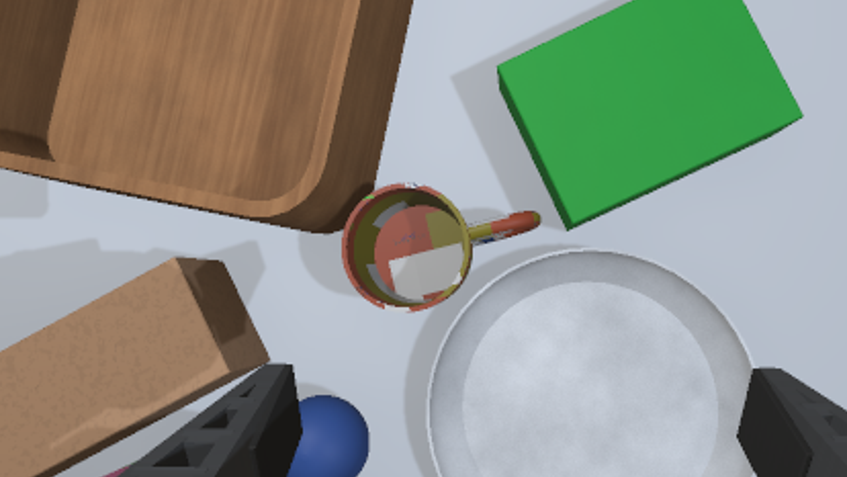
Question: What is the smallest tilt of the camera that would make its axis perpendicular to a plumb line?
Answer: 80 degrees

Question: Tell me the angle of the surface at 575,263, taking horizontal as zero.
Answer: 48 degrees

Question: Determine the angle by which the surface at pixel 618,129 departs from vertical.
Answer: 90 degrees

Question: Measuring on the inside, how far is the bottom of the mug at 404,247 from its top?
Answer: 0.054m

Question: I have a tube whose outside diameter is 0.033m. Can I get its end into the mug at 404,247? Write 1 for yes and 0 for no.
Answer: 1

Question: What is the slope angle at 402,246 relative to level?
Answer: 0 degrees

